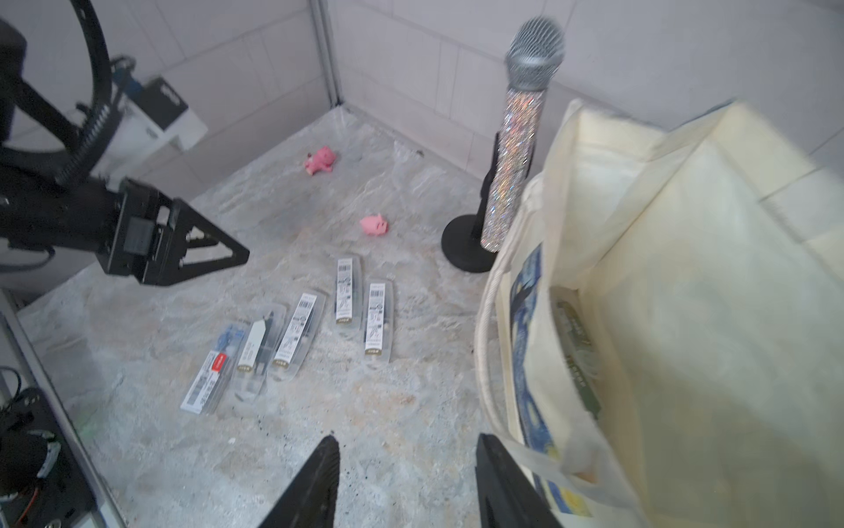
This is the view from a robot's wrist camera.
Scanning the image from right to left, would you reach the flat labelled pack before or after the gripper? before
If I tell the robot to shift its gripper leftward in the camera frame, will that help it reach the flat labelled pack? no
